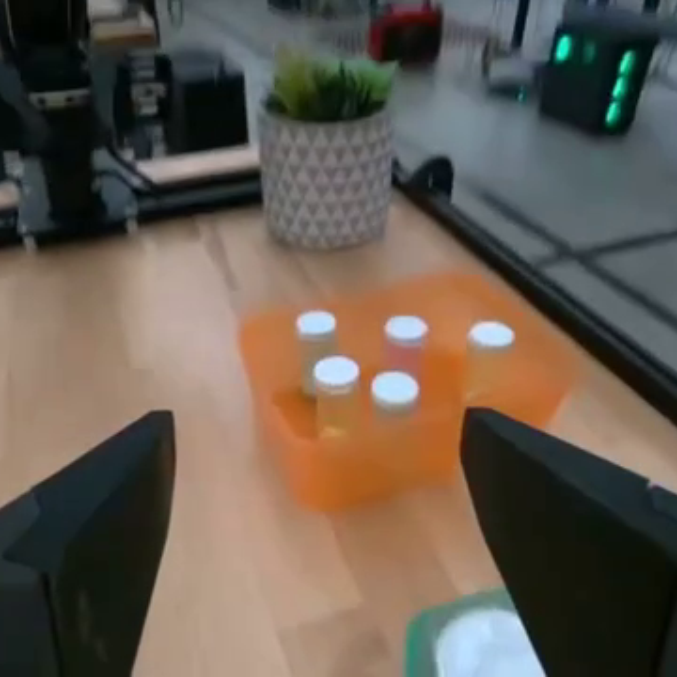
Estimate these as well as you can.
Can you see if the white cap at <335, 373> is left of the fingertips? No.
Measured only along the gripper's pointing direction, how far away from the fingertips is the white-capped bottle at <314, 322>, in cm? Around 29.6cm.
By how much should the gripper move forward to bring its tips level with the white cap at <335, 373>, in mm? Around 246mm.
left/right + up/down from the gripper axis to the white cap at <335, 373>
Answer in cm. Right 2.7cm and down 9.6cm.
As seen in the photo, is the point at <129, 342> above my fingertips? Yes.
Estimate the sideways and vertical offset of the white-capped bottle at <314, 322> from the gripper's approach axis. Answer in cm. Right 1.7cm and down 8.1cm.
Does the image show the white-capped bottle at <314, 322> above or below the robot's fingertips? Above.
